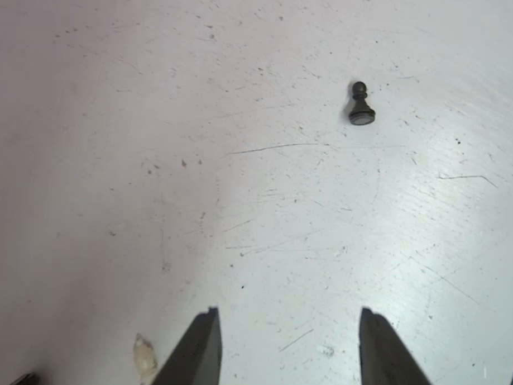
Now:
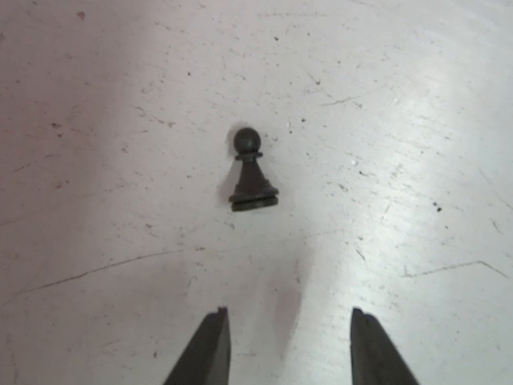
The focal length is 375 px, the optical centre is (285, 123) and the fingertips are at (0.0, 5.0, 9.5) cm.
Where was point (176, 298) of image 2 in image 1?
[310, 170]
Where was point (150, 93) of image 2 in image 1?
[310, 60]
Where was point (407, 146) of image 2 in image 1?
[442, 106]
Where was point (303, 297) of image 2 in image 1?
[380, 181]
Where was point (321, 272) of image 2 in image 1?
[391, 168]
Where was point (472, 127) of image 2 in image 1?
[477, 102]
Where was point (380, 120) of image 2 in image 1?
[428, 91]
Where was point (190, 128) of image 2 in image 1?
[328, 80]
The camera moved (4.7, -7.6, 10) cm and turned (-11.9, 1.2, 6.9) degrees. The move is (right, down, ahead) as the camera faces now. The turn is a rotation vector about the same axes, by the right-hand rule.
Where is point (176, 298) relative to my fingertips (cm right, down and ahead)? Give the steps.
Same point in image 1: (310, 170)
Lens distortion: small
With the camera's turn undone = (310, 170) rotated by (11.9, -1.2, -6.9) degrees = (303, 89)
Parallax in y = 89 - 298 = -209 px
Pixels from centre = 89 - 123 = -34 px
Depth = (focal length × move down - pixels from centre × move ahead) / parallax = (375 × (-7.6) - (-34) × 10) / (-209) = (-2850 - (-340)) / (-209) = -2510 / (-209) = 12.0 cm
Right of the camera ≈ -3.5 cm
Down from the camera ≈ 5.3 cm
From the fingertips = (right, down, depth) - fingertips = (-3.5, 5.3, 12.0) - (0.0, 5.0, 9.5) = (-3.5, 0.3, 2.5) cm
If I closed now, would that point be between the fingertips? no
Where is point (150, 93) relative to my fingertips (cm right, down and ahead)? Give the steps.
Same point in image 1: (310, 60)
Lens distortion: small
With the camera's turn undone = (310, 60) rotated by (11.9, -1.2, -6.9) degrees = (290, -26)
Parallax in x = 290 - 150 = 140 px
Pixels from centre = 290 - 285 = 5 px
Depth = (focal length × move right - pixels from centre × move ahead) / parallax = (375 × 4.7 - 5 × 10) / 140 = (1762.5 - 50) / 140 = 1712.5 / 140 = 12.2 cm
Right of the camera = (x - centre x) × depth / focal length = (150 - 285) × 12.2 / 375 = -4.4 cm
Down from the camera = (y - centre y) × depth / focal length = (93 - 123) × 12.2 / 375 = -1.0 cm
From the fingertips = (right, down, depth) - fingertips = (-4.4, -1.0, 12.2) - (0.0, 5.0, 9.5) = (-4.4, -6.0, 2.7) cm
If I closed now, would that point be between the fingertips? no
